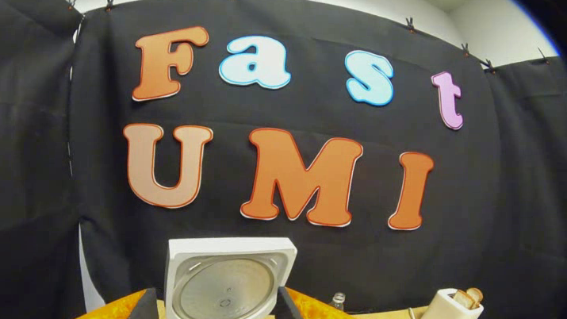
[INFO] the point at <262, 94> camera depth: 79.0 centimeters
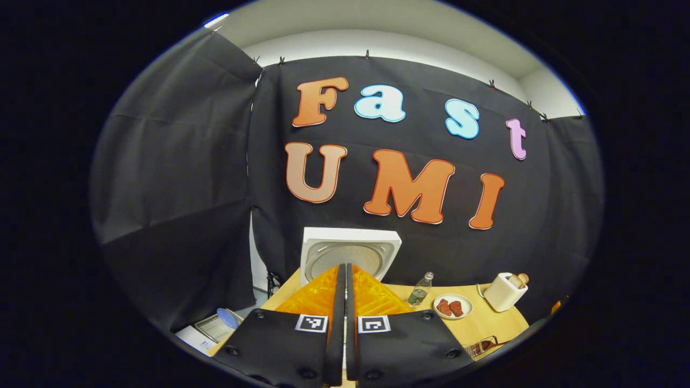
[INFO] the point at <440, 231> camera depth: 66.5 centimeters
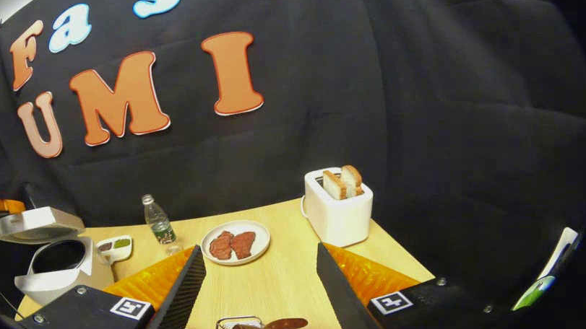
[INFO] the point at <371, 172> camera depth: 93.4 centimeters
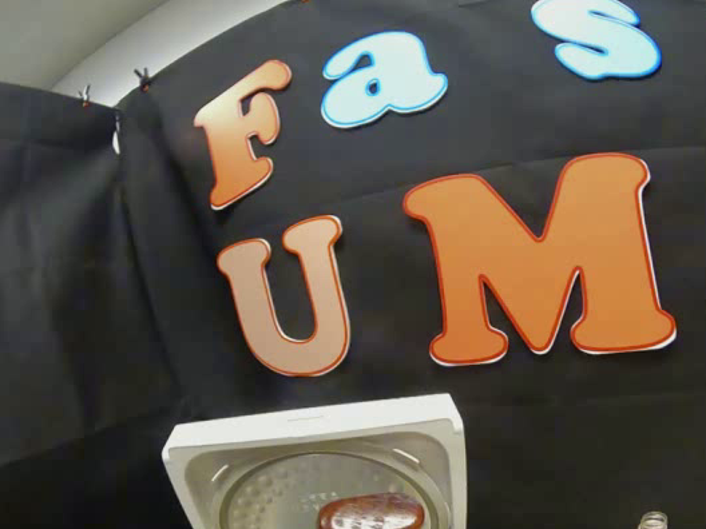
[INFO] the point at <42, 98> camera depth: 90.0 centimeters
